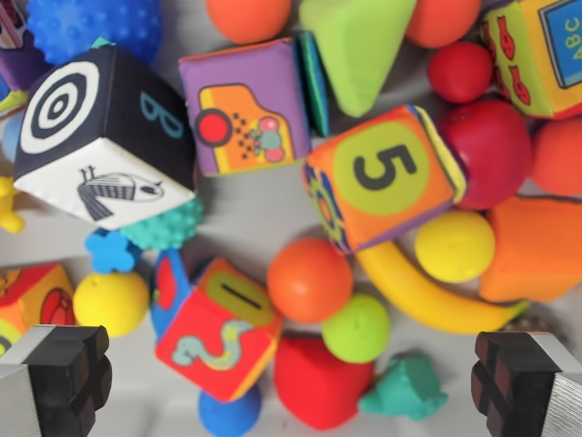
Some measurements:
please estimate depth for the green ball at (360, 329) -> ~388 mm
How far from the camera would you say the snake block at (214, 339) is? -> ~365 mm
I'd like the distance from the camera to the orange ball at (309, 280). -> ~360 mm
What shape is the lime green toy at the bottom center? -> It is round, like a ball.
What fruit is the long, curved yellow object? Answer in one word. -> Banana
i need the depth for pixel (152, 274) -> ~424 mm
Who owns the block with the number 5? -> I can't tell who owns it from the photo.
